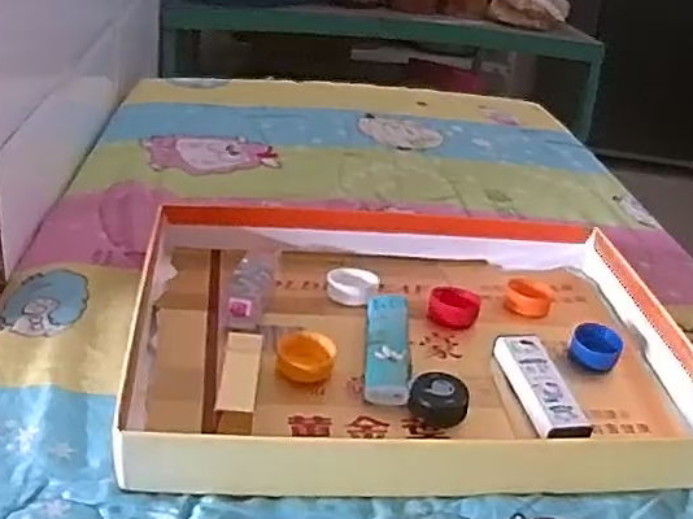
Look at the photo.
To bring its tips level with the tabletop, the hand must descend 14.4 centimeters.
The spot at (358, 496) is 0.0 centimeters above the tabletop.
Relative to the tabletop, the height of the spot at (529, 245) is 1.9 centimeters.
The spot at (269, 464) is 1.9 centimeters above the tabletop.
